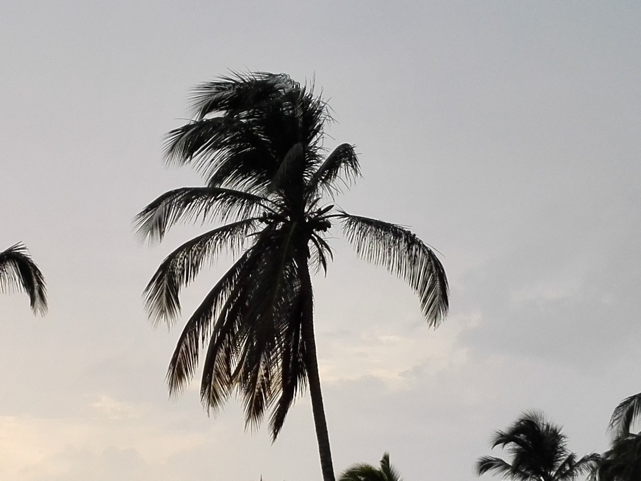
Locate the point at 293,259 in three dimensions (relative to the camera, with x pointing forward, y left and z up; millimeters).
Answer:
(19179, 411, -289)

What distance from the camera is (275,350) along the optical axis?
1949 cm

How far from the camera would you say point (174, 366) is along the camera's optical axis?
19.9 m

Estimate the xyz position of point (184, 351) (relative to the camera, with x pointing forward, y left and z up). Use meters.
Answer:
(19.81, 2.07, -1.69)

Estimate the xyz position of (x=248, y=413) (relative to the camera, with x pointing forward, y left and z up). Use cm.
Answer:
(1963, 108, -260)

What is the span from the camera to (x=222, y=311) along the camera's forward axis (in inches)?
766

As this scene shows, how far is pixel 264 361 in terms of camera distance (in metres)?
19.5

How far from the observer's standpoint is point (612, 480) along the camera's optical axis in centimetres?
3384

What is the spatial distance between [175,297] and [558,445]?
25.9m

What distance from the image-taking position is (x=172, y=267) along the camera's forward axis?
65.0 feet

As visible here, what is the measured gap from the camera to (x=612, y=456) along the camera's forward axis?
36.7m

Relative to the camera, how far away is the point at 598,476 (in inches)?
1486

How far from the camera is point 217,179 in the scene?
2018 centimetres
